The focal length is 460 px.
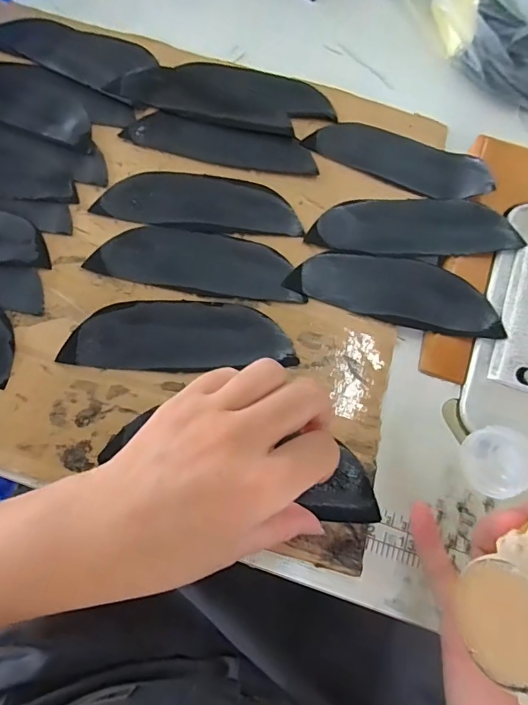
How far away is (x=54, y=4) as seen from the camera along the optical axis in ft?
1.333

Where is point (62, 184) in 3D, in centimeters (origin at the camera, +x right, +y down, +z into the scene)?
(-14.6, -12.2, 33.1)

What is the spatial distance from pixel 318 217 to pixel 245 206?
5.5 cm

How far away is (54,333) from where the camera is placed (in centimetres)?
29.6

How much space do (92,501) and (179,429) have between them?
44 mm

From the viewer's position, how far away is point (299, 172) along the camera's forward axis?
35.3 centimetres

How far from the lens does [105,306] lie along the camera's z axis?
0.302 meters

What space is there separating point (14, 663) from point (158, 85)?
48.2 centimetres

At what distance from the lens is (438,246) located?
33.2cm

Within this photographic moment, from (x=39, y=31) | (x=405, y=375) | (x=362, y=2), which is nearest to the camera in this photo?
(x=405, y=375)

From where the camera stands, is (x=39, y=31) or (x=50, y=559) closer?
(x=50, y=559)

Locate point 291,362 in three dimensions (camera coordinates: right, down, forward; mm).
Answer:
(18, 6, 301)

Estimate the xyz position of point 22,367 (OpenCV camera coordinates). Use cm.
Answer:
(-15.2, 1.0, 28.7)

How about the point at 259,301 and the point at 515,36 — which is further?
the point at 515,36

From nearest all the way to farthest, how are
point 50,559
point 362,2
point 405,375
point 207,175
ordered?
1. point 50,559
2. point 405,375
3. point 207,175
4. point 362,2

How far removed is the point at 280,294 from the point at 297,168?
0.109 meters

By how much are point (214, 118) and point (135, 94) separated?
6.6cm

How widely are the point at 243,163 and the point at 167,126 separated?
0.067 meters

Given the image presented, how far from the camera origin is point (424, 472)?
29.1 centimetres

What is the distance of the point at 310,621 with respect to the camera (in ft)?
1.509

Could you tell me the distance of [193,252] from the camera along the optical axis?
0.325 m

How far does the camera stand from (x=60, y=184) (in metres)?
0.331

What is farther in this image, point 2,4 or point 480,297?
point 2,4
